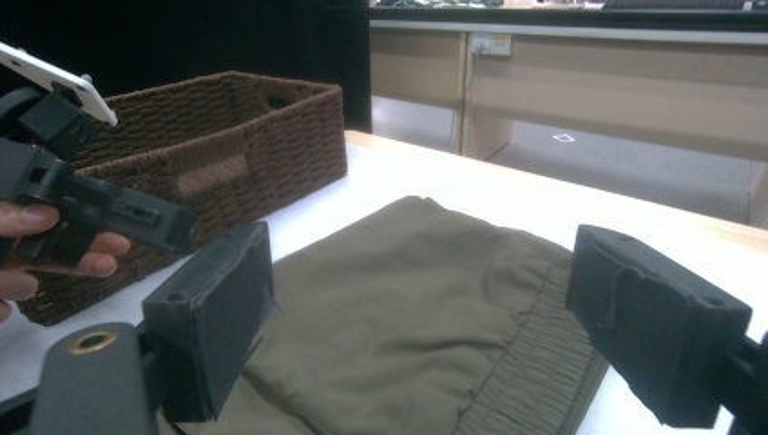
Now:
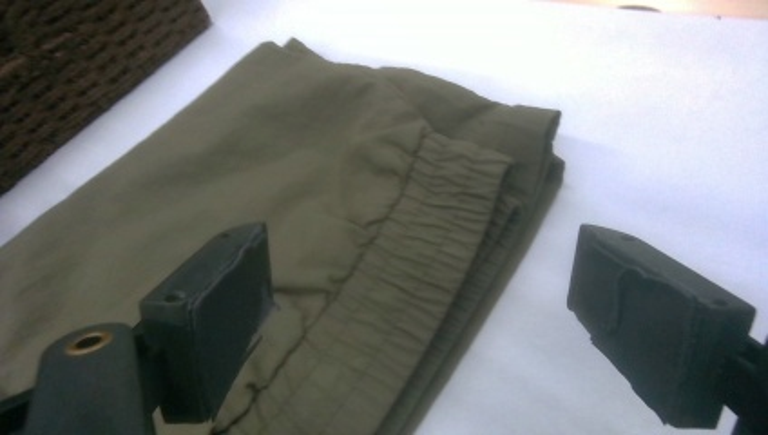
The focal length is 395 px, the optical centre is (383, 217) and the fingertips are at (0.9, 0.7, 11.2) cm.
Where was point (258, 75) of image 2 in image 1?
[411, 214]
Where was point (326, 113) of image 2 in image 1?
[471, 246]
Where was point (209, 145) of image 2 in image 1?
[384, 250]
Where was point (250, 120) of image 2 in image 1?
[417, 240]
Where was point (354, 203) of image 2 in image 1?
[504, 301]
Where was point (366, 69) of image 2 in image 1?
[494, 226]
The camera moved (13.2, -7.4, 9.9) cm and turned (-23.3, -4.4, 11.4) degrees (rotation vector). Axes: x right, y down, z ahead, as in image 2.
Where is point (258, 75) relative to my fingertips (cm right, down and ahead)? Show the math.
In image 1: (411, 214)
Lens distortion: small
Corrected for the turn = (411, 214) rotated by (23.3, 4.4, -11.4) degrees = (428, 34)
Parallax in x = 428 - 258 = 170 px
Pixels from centre = 428 - 383 = 45 px
Depth = (focal length * move right - pixels from centre * move ahead) / parallax = (395 * 13.2 - 45 * 9.9) / 170 = (5214 - 445.5) / 170 = 4768.5 / 170 = 28.1 cm
Right of the camera = (x - centre x) * depth / focal length = (258 - 383) * 28.1 / 395 = -8.9 cm
Down from the camera = (y - centre y) * depth / focal length = (75 - 217) * 28.1 / 395 = -10.1 cm
From the fingertips = (right, down, depth) - fingertips = (-8.9, -10.1, 28.1) - (0.9, 0.7, 11.2) = (-9.8, -10.8, 16.9) cm
Between the fingers? no
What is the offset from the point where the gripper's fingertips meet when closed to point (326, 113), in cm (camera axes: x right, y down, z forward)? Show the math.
In image 1: (471, 246)
Lens distortion: small
Corrected for the turn = (471, 246) rotated by (23.3, 4.4, -11.4) degrees = (498, 56)
Parallax in x = 498 - 326 = 172 px
Pixels from centre = 498 - 383 = 115 px
Depth = (focal length * move right - pixels from centre * move ahead) / parallax = (395 * 13.2 - 115 * 9.9) / 172 = (5214 - 1138.5) / 172 = 4075.5 / 172 = 23.7 cm
Right of the camera = (x - centre x) * depth / focal length = (326 - 383) * 23.7 / 395 = -3.4 cm
Down from the camera = (y - centre y) * depth / focal length = (113 - 217) * 23.7 / 395 = -6.2 cm
From the fingertips = (right, down, depth) - fingertips = (-3.4, -6.2, 23.7) - (0.9, 0.7, 11.2) = (-4.3, -6.9, 12.5) cm
Between the fingers? no
